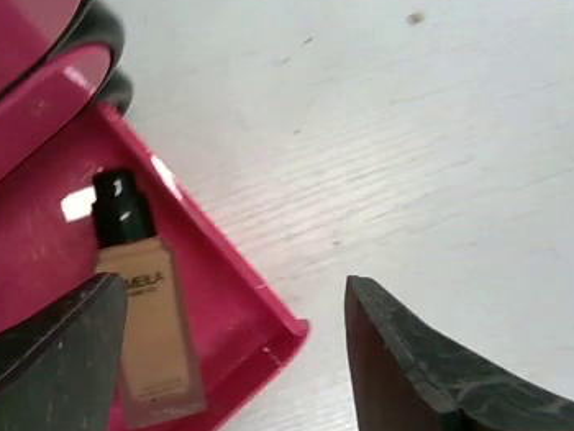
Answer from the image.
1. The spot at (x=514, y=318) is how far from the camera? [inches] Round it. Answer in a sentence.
The spot at (x=514, y=318) has a depth from the camera of 12 inches.
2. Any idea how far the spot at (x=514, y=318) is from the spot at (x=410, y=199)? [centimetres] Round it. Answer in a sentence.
The distance of the spot at (x=514, y=318) from the spot at (x=410, y=199) is about 8 centimetres.
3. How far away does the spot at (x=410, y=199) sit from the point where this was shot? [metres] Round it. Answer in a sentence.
The z-distance from the camera to the spot at (x=410, y=199) is 0.31 metres.
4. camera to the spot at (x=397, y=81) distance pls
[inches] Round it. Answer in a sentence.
Relative to the camera, the spot at (x=397, y=81) sits at a depth of 12 inches.
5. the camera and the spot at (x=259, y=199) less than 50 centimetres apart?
Yes.
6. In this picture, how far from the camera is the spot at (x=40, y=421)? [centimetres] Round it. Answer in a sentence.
The spot at (x=40, y=421) appears at a camera distance of 9 centimetres.
